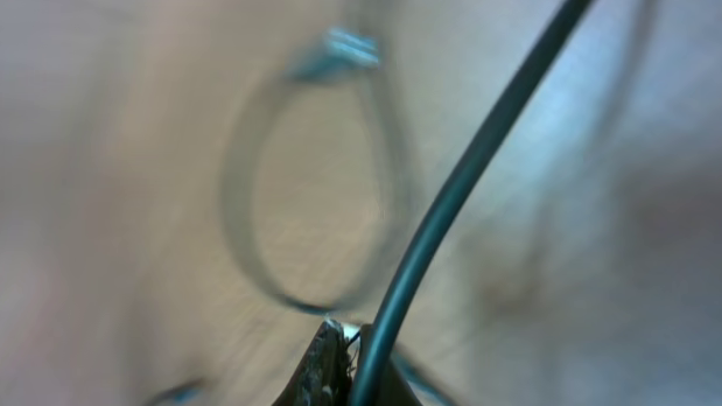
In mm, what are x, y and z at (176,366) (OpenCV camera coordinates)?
(-140, 124, 283)

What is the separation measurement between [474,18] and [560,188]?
0.229 ft

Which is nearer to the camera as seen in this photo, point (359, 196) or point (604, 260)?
point (604, 260)

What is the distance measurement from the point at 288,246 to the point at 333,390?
147 mm

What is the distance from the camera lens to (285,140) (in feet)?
0.648

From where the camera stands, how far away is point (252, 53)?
203 mm

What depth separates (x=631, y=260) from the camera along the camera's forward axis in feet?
0.403

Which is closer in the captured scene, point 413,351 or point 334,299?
point 413,351

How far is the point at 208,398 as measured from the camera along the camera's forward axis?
264mm

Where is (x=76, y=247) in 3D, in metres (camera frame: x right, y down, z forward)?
(-0.277, 0.044, 0.361)

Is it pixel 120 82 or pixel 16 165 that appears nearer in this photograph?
pixel 120 82

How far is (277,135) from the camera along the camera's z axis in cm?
20.1

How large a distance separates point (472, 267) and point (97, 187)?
1.062 ft

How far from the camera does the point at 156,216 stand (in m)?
0.274

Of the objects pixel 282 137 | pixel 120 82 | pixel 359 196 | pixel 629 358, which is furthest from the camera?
pixel 120 82

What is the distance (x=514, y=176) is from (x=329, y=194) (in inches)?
3.38

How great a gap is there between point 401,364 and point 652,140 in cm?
13.1

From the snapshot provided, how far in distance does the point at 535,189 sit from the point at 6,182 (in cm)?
46.7

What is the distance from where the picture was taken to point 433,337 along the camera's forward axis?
0.539 feet

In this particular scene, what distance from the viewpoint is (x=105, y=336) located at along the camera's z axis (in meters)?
0.346

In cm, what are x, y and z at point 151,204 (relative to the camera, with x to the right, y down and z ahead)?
(-15.5, 0.1, 27.6)

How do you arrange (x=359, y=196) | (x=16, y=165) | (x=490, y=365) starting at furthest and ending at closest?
(x=16, y=165), (x=359, y=196), (x=490, y=365)

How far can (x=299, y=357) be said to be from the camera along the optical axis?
0.210m
